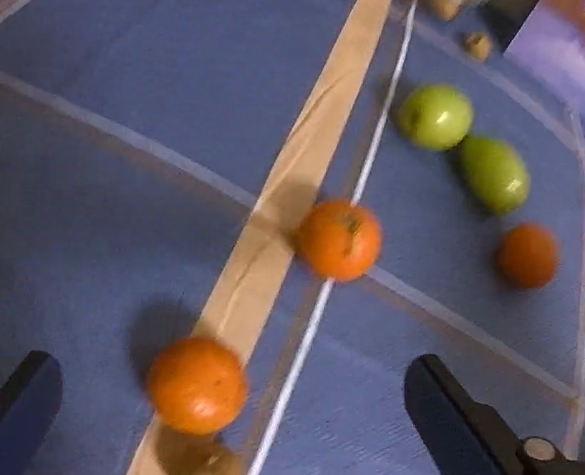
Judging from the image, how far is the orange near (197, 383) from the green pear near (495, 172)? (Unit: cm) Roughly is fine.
A straight line from the orange near (197, 383) to the green pear near (495, 172) would be 20 cm long.
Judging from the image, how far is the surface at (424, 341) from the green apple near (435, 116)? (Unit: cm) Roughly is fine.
A straight line from the surface at (424, 341) to the green apple near (435, 116) would be 12 cm long.
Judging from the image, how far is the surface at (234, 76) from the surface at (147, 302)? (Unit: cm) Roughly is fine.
A straight line from the surface at (234, 76) to the surface at (147, 302) would be 14 cm long.
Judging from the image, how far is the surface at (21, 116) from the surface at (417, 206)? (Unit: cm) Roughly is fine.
A straight line from the surface at (21, 116) to the surface at (417, 206) would be 21 cm long.
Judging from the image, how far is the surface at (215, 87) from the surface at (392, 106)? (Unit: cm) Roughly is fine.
A straight line from the surface at (215, 87) to the surface at (392, 106) would be 11 cm long.
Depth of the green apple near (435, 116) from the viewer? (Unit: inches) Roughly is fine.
From where the picture was taken, the green apple near (435, 116) is about 9 in away.
